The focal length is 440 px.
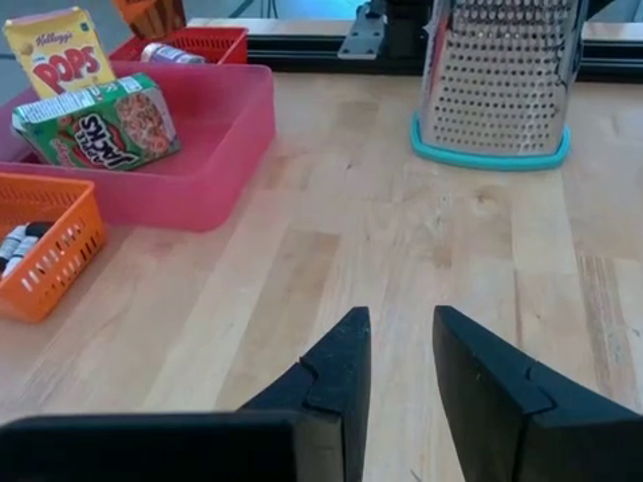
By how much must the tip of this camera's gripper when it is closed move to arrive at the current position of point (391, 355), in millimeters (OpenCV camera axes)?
(28, 56, 178)

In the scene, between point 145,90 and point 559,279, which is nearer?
point 559,279

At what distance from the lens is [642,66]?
1.539 feet

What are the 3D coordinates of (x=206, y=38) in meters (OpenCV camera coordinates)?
(-0.141, -0.252, 0.551)

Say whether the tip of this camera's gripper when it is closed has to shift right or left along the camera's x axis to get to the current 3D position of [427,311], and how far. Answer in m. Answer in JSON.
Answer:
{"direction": "right", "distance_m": 0.057}

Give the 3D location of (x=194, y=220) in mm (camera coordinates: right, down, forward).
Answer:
(-107, -18, 382)

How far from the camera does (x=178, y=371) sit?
0.300 meters

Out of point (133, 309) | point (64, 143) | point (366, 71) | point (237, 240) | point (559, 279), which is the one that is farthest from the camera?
point (366, 71)

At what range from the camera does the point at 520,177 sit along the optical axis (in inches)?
15.33

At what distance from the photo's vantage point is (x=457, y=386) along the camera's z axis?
0.275 ft

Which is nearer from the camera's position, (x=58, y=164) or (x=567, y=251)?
(x=567, y=251)

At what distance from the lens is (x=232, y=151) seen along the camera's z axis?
0.384 metres

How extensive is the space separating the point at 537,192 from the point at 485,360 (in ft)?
1.150

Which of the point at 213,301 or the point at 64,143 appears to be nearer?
the point at 213,301

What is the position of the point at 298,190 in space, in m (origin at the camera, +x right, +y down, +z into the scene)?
(-0.021, -0.047, 0.414)

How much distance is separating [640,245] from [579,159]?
0.372 ft

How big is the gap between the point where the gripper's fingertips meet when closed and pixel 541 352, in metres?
0.213

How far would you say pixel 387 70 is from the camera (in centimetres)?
54.4

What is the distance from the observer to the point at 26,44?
1.441ft

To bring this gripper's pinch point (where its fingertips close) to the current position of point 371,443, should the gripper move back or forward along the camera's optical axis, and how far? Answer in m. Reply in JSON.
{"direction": "forward", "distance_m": 0.141}

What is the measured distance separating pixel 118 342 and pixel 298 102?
335 millimetres

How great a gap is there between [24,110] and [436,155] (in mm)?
370

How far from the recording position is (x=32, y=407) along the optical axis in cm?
29.6

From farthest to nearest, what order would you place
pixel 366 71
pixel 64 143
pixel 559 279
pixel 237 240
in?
1. pixel 366 71
2. pixel 64 143
3. pixel 237 240
4. pixel 559 279

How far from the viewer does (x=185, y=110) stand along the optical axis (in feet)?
1.698

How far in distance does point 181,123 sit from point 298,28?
0.267 metres

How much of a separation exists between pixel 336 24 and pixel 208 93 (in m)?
0.277
